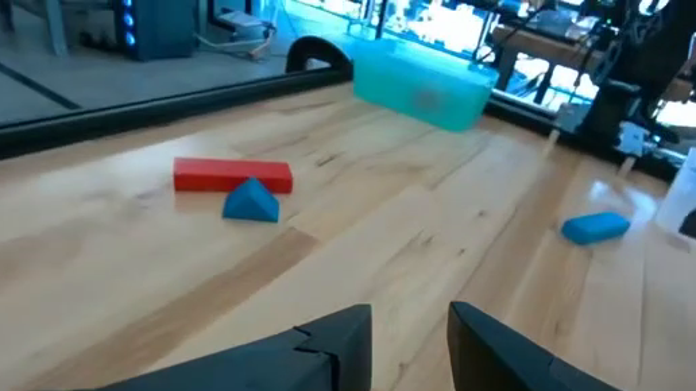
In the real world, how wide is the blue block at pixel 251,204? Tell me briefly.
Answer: 38 millimetres
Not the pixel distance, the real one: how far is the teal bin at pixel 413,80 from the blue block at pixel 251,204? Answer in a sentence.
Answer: My estimate is 343 millimetres.
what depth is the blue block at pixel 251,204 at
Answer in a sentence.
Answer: Its depth is about 321 millimetres.
